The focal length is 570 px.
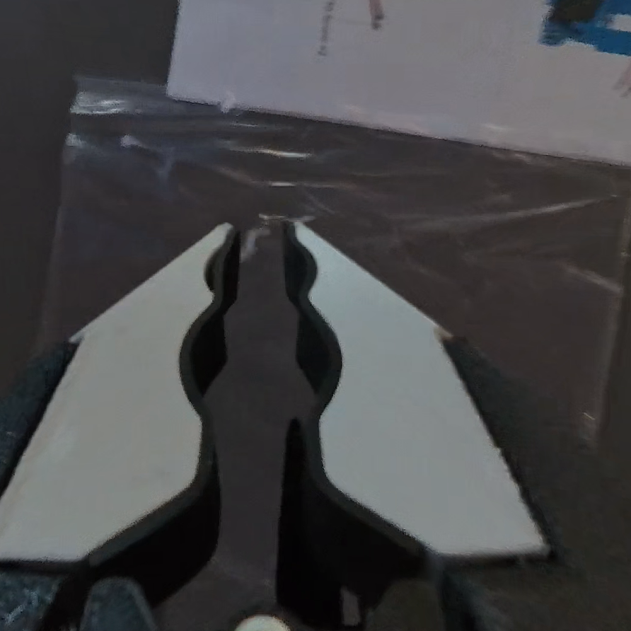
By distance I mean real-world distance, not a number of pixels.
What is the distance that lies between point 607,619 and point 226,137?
0.500ft

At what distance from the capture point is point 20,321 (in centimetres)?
17.6

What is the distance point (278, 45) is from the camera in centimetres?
17.1

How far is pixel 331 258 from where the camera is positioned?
0.385ft

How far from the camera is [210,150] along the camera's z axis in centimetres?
17.3

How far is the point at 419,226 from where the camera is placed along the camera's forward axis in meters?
0.179

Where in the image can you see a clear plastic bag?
(436, 217)

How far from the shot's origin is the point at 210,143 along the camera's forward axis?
0.569ft

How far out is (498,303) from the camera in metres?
0.182

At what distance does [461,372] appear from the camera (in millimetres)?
91

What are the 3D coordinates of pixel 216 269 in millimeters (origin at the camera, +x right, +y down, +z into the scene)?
(-21, -10, 114)

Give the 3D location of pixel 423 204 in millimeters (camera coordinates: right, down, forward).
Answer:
(32, -36, 178)
